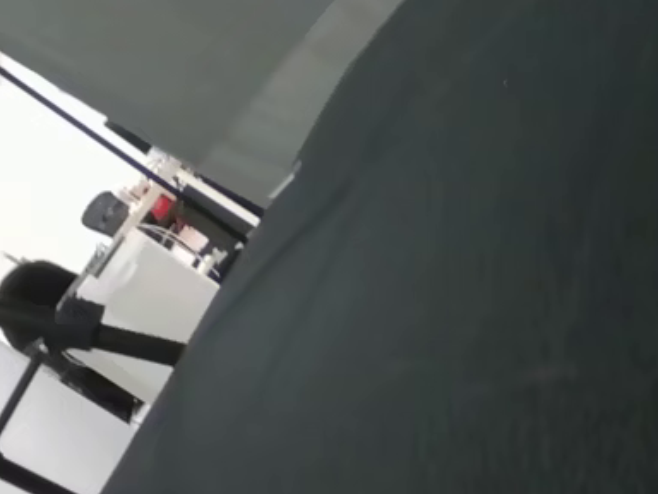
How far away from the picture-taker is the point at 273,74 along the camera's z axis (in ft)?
7.137

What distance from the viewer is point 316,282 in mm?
483

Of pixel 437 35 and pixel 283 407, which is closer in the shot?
pixel 283 407

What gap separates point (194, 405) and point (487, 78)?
24.4 centimetres

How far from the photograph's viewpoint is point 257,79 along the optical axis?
219.6cm

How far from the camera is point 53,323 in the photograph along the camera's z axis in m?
0.762

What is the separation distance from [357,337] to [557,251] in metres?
0.121

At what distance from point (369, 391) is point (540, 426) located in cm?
11.1

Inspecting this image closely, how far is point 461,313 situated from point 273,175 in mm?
2141

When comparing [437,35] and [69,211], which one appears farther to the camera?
[69,211]

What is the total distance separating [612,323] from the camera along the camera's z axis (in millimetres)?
211

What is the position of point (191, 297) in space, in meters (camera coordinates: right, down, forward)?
(-0.344, 0.127, 2.601)

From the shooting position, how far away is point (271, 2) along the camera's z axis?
2.050 meters

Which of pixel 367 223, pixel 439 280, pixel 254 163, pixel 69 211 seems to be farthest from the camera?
pixel 69 211

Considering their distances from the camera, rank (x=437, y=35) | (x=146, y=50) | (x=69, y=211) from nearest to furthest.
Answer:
(x=437, y=35) < (x=146, y=50) < (x=69, y=211)

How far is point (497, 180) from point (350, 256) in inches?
5.10

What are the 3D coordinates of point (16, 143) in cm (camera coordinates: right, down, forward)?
(-213.3, -70.9, 714.3)

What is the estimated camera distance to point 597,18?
13.89 inches

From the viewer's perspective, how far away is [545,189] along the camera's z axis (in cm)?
29.4

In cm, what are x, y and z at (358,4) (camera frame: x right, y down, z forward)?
(5.7, -46.4, 201.2)

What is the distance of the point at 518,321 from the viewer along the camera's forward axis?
0.829 ft

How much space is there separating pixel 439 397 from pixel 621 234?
64mm

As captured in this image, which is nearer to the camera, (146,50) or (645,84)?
(645,84)
